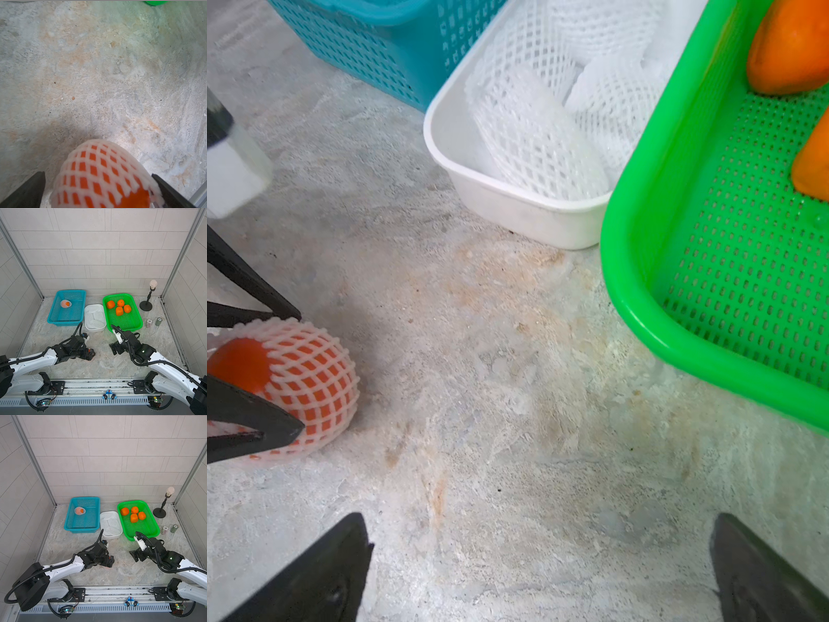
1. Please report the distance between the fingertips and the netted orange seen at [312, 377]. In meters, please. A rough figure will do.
0.18
